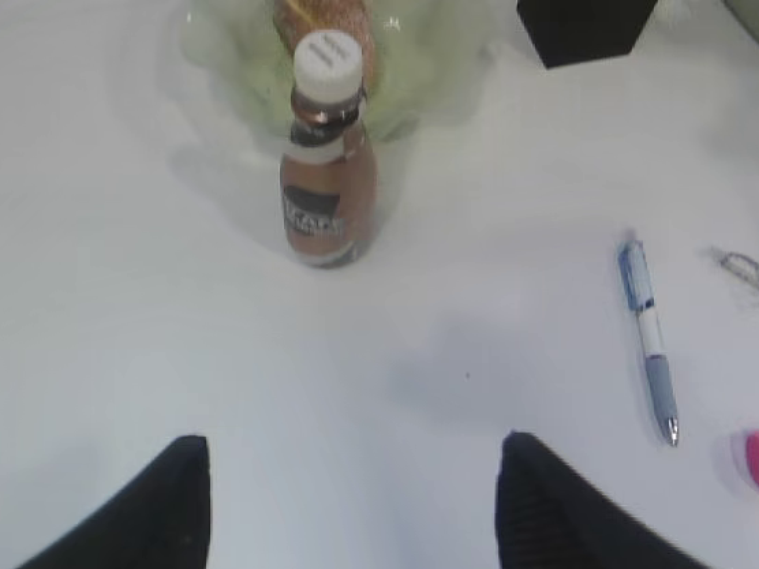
The sideways correction needed to align the end effector with the bottle @ (329, 163) is 0.9 centimeters to the left.
For the fingers to point right at the bottle @ (329, 163), the wrist-cam view says move up.
The off-center distance of the pen @ (632, 259) from the gripper centerline is 18.8 centimeters to the right.
Projected onto the approach axis, the distance from the fingertips to the bottle @ (329, 163) comes to 25.4 centimeters.
